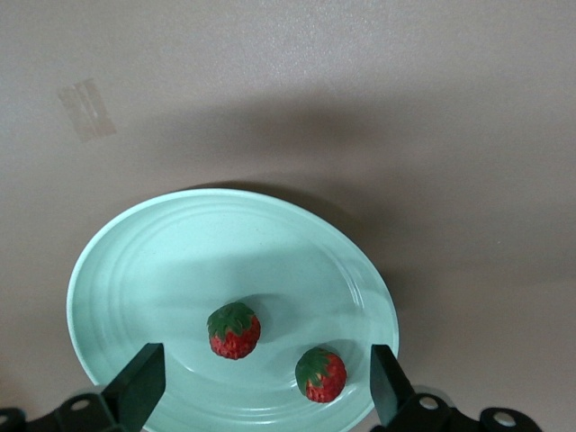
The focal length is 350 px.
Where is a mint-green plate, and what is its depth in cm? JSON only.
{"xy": [189, 252], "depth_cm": 21.2}
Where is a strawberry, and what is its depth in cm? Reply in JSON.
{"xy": [235, 324], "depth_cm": 20.1}
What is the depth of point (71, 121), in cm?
19.1
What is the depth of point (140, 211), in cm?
18.2
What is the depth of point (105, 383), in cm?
22.7
